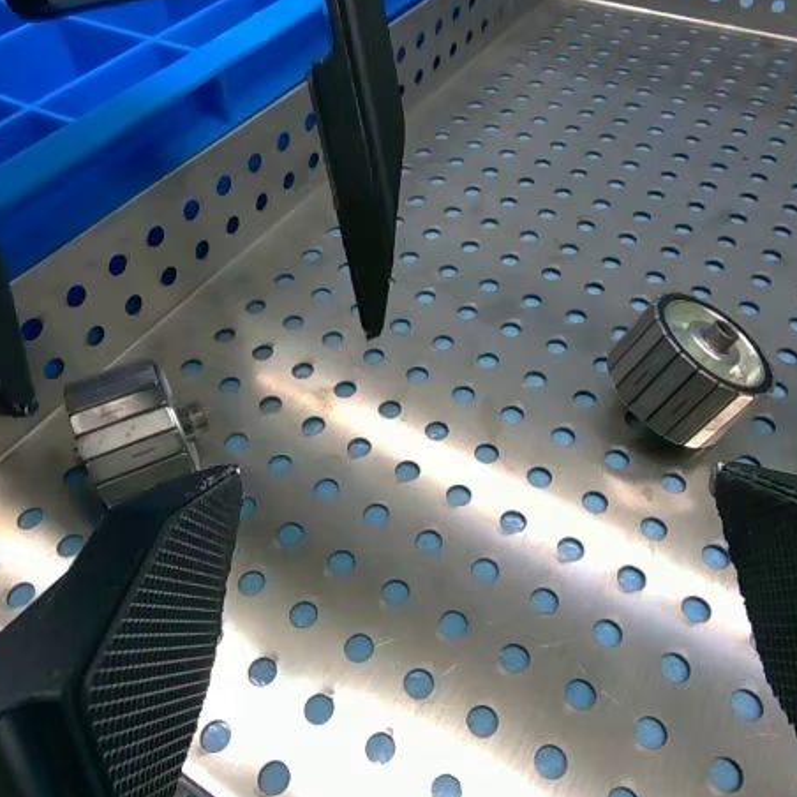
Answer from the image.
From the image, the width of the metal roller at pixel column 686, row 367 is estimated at 34 mm.
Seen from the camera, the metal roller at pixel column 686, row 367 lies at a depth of 167 mm.
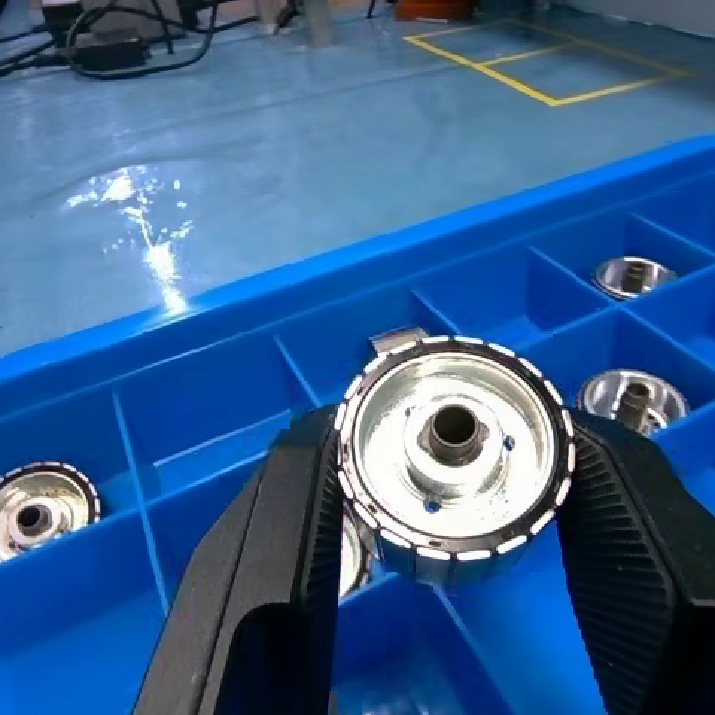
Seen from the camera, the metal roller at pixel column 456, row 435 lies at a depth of 86 mm.
